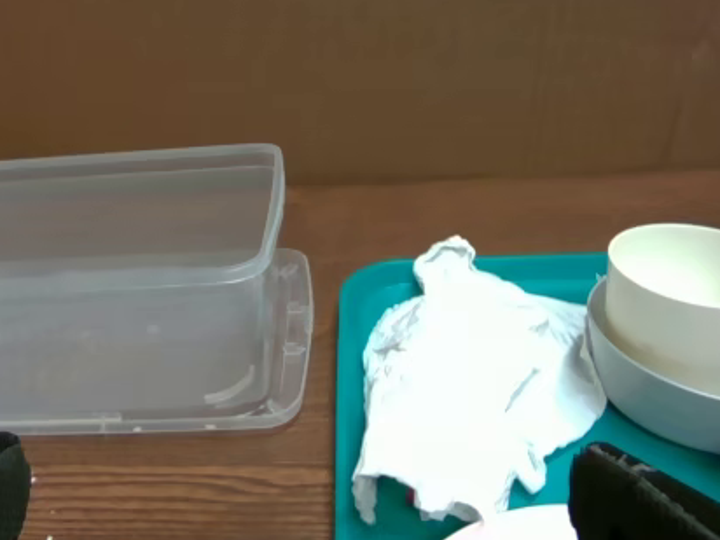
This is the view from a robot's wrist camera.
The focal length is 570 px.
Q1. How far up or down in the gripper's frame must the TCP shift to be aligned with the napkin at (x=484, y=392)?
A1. Down: 12.2 centimeters.

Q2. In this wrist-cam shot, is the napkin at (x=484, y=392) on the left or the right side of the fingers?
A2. Right.

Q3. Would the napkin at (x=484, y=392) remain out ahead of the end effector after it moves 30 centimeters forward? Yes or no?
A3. No.

